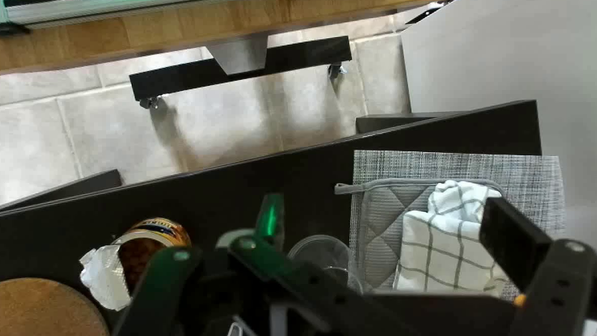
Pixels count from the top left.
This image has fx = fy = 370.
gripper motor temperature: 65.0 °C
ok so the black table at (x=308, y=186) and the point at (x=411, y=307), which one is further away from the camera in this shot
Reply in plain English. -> The black table at (x=308, y=186) lies farther out.
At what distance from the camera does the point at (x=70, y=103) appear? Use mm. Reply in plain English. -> 1156 mm from the camera.
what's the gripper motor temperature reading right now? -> 65.0 °C
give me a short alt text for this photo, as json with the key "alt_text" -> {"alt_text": "overhead view of a dark tabletop with an open can, a clear cup and a folded checked cloth on a grey pad, with a tiled floor behind"}
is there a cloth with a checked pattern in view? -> yes, there's a white cloth with dark checked lines on the right.
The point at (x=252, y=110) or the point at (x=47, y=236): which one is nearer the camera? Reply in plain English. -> The point at (x=47, y=236) is closer to the camera.
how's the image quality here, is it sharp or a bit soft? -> it's a bit soft and grainy, but the main things are still easy to make out.
